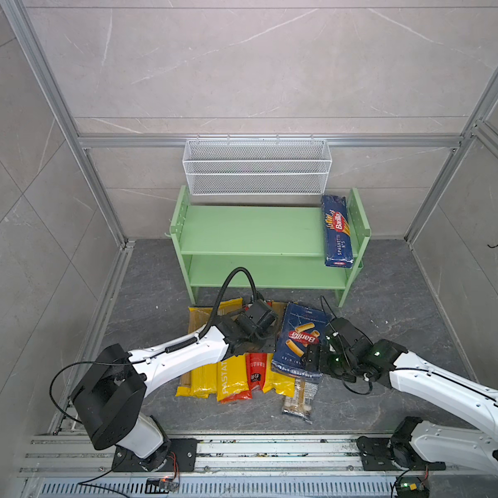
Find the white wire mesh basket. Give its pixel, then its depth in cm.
(207, 172), 95.2 cm
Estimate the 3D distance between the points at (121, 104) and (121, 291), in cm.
59.8
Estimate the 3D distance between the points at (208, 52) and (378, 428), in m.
1.063
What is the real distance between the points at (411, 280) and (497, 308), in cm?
29.3
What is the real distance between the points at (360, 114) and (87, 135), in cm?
82.3
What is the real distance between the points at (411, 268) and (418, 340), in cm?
30.3
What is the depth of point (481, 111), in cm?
86.0
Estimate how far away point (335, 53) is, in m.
0.765
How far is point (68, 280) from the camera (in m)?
0.892
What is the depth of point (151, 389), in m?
0.471
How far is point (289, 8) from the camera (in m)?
0.699
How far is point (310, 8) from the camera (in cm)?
70.1
